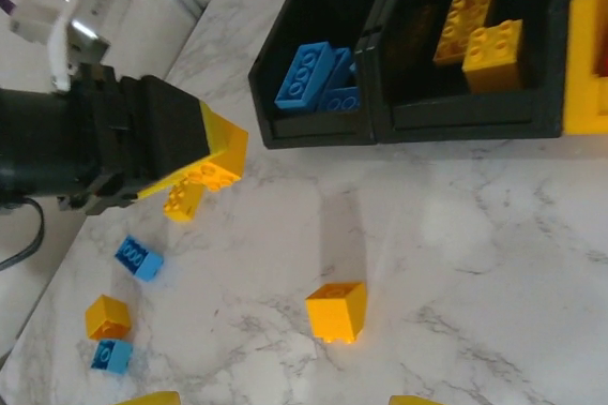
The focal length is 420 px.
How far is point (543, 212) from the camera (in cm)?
25.2
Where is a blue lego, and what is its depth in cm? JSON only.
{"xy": [139, 257], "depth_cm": 45.7}
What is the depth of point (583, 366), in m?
0.21
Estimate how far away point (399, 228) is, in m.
0.31
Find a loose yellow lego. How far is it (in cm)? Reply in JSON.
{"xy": [337, 313], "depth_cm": 27.7}
